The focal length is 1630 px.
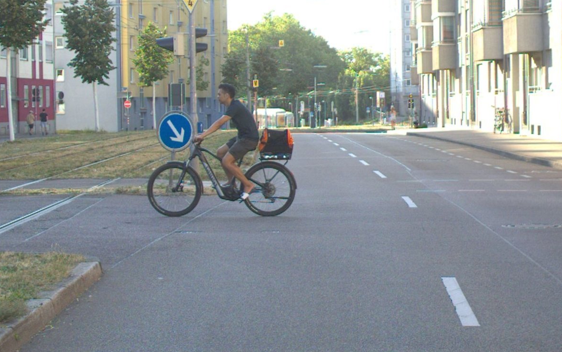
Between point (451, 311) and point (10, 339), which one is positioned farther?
point (451, 311)

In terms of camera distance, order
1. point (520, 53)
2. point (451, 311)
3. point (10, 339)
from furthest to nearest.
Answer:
point (520, 53) → point (451, 311) → point (10, 339)

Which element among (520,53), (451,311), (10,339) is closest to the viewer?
(10,339)

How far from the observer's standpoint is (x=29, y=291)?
38.8 ft

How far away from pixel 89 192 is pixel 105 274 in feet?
41.7

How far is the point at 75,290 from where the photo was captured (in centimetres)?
1195

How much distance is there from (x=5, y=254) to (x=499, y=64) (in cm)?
5807

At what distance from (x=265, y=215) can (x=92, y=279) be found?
863 cm

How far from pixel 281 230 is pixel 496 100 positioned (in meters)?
55.9

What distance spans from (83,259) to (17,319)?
4.01 m

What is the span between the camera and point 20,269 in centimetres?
1335

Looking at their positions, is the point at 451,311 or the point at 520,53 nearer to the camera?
the point at 451,311

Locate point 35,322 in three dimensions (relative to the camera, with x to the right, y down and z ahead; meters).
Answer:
(-1.50, 0.89, 10.05)

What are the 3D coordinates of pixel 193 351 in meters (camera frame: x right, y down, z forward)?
(-0.54, 1.07, 10.06)

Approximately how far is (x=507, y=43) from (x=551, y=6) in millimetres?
9701

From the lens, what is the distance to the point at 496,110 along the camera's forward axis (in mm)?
73875

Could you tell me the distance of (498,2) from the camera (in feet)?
214

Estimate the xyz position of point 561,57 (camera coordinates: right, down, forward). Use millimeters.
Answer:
(9508, -3981, 55157)

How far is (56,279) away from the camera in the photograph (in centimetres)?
1250

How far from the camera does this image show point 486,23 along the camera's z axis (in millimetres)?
68253

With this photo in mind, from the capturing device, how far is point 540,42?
55.6 metres

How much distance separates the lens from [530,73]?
207 feet
